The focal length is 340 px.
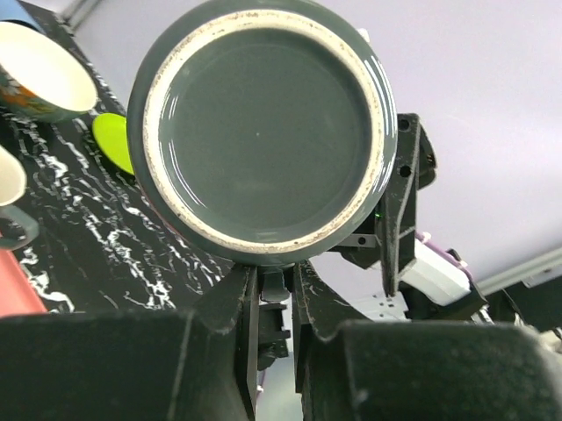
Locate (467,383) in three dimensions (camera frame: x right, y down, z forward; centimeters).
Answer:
(1.7, 1.5, 3.0)

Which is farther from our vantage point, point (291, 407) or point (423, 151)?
point (291, 407)

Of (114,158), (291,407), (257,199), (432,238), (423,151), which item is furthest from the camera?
(432,238)

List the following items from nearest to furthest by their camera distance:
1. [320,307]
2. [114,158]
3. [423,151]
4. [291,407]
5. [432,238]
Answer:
[320,307]
[423,151]
[114,158]
[291,407]
[432,238]

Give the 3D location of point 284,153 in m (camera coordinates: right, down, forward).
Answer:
(0.001, -0.018, 0.102)

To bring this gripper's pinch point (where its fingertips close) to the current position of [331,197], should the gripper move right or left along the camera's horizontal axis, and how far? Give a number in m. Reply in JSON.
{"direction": "right", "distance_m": 0.017}

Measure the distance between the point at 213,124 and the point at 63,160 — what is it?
56.0 cm

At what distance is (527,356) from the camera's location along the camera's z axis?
32 mm

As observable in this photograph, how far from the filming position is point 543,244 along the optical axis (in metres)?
0.722

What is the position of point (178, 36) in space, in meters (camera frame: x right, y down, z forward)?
(-0.028, -0.048, 0.091)

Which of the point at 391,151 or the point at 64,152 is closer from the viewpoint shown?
the point at 391,151

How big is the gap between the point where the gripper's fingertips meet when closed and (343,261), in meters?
0.718

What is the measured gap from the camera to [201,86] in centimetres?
9.7

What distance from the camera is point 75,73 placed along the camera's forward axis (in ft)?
1.866

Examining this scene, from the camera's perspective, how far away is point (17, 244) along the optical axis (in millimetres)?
339

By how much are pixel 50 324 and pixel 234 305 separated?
54mm

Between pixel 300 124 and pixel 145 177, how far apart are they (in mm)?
48

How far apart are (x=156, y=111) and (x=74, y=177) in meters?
0.538

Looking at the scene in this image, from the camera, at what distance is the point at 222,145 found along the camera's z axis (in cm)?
10.1

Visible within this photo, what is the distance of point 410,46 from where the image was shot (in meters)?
0.658

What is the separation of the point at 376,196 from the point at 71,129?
2.123 ft

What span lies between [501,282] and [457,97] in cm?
41.2

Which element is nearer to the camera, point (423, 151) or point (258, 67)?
point (258, 67)

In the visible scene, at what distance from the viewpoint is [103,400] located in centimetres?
2.9

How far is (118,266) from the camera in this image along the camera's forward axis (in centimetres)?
52.6

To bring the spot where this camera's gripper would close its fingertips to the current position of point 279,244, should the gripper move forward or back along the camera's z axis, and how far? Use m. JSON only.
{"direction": "back", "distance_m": 0.043}

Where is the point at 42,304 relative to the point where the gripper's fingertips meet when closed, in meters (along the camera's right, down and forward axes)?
(-0.282, 0.089, 0.252)
